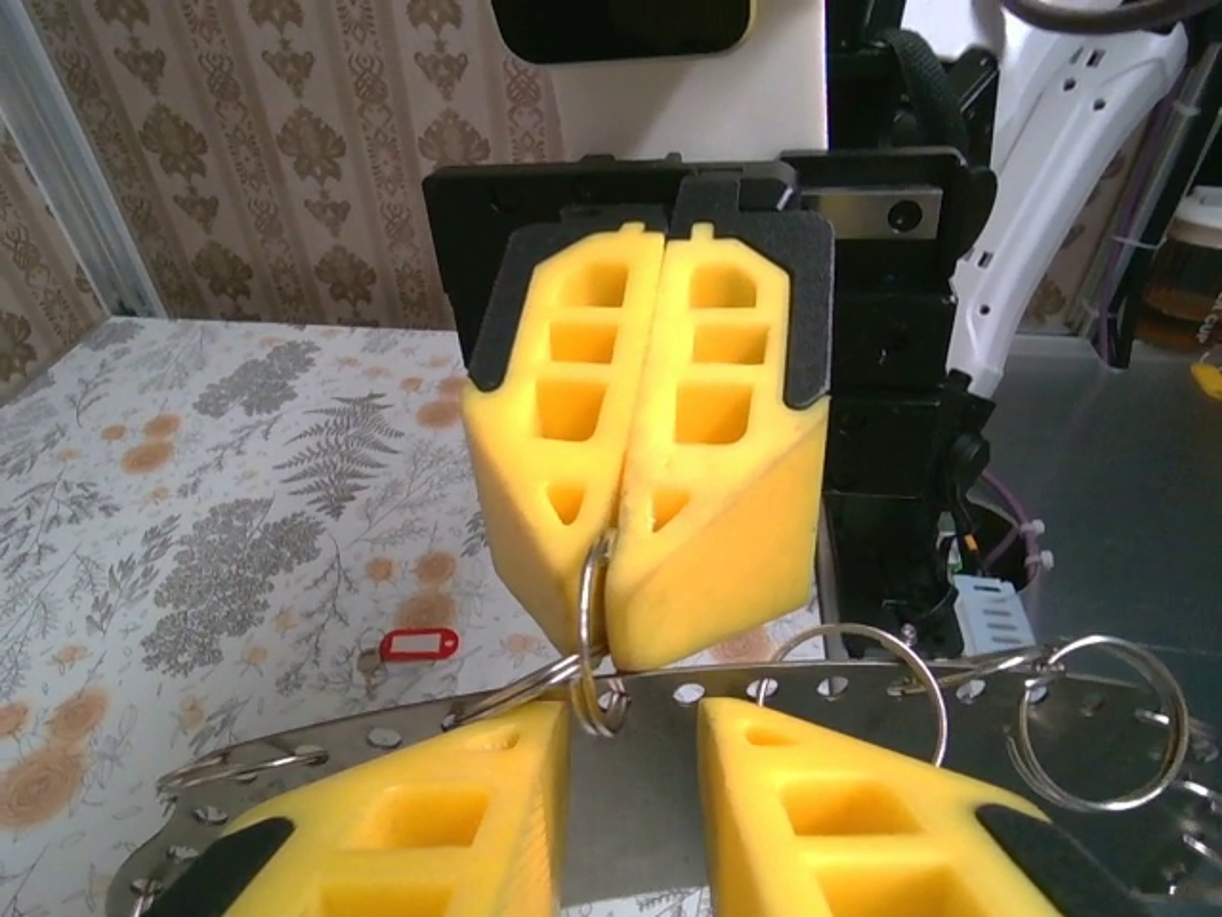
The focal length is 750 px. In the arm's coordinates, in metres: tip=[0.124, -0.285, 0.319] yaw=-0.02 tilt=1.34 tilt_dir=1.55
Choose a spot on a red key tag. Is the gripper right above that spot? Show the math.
Red key tag: at (426, 644)
Going straight down, the gripper lands at: (631, 731)
Offset right in the image ≈ -0.132 m
Offset up in the image ≈ 0.237 m
Image right, in the arm's axes = (cos(yaw), sin(yaw)) = (cos(-0.02), sin(-0.02)) = (1.000, -0.020)
Image up, in the arm's axes = (-sin(yaw), cos(yaw)) = (0.020, 1.000)
Move = offset right · image right + offset up · image up = -0.132 · (1.000, -0.020) + 0.237 · (0.020, 1.000) = (-0.127, 0.240) m
Target = tip + move = (0.124, -0.285) + (-0.127, 0.240) = (-0.003, -0.045) m
Length of the move = √((-0.127)² + 0.240²) = 0.272 m
Lined up (within 0.02 m)? 0.272 ≥ 0.02, so no
